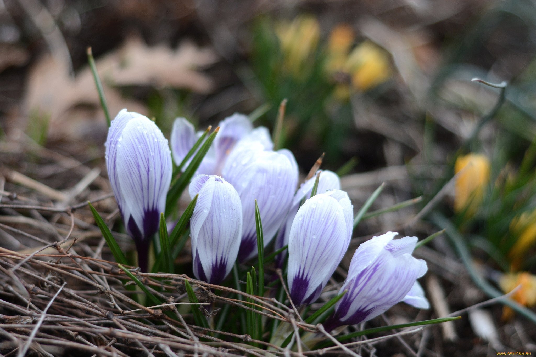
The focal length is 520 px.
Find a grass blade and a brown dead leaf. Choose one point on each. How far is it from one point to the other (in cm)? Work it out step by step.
Grass blade: at (386, 329), depth ≈ 16.1 cm
Brown dead leaf: at (115, 74), depth ≈ 30.9 cm
Difference in the image plane ≈ 16.9 cm
Depth difference = 30.9 - 16.1 = 14.8 cm
Total distance = sqrt(difference in the image plane^2 + depth difference^2) = sqrt(16.9^2 + 14.8^2) = 22.5 cm
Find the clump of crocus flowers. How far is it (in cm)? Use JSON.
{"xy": [277, 206], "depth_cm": 16.2}
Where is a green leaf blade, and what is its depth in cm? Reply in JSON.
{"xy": [259, 250], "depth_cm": 15.6}
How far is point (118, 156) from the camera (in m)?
0.15
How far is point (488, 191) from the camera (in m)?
0.25
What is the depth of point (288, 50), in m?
0.32
